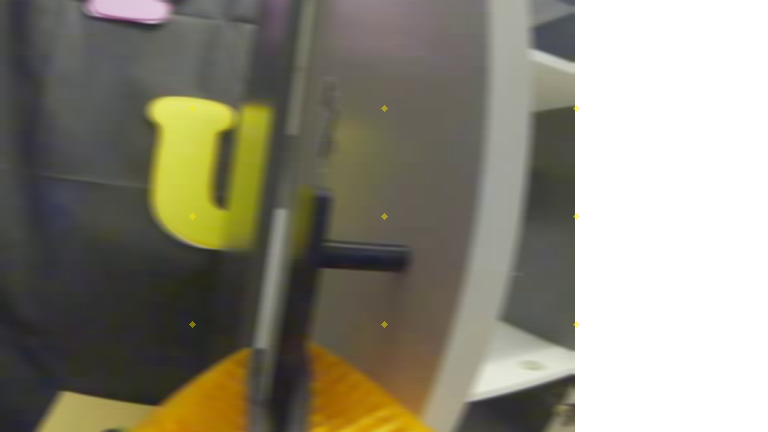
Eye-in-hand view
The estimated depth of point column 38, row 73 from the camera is 0.579 m.
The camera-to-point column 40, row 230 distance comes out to 0.627 m.
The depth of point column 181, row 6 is 0.617 m.
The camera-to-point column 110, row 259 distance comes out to 0.663 m.
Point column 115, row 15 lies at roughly 0.593 m from the camera.
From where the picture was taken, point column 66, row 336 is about 0.669 m away.
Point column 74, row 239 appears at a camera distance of 0.643 m.
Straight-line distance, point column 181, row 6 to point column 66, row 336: 0.685 m.
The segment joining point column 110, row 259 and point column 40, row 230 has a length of 0.130 m.
